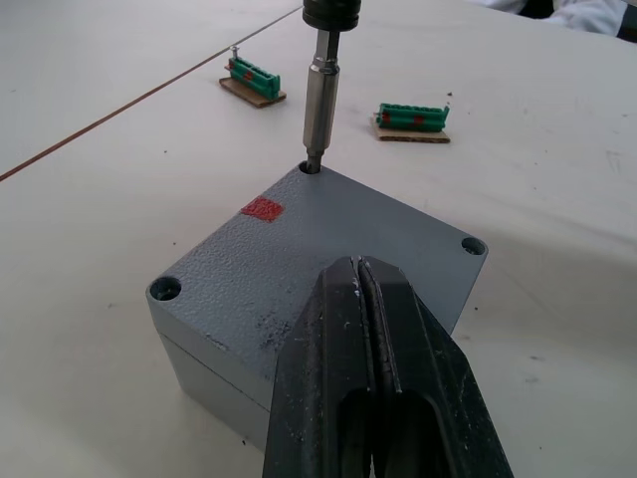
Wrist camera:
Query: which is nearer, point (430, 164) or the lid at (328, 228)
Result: the lid at (328, 228)
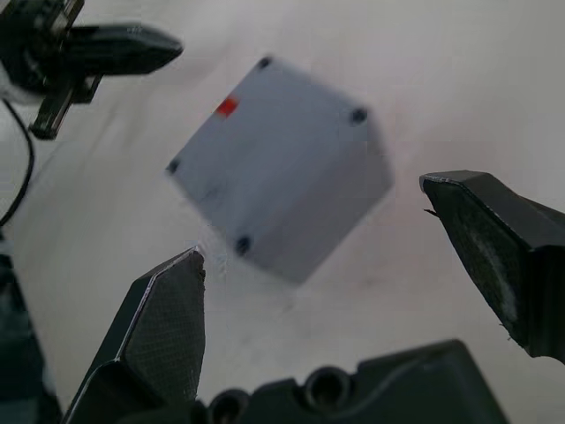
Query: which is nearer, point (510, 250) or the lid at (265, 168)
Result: point (510, 250)
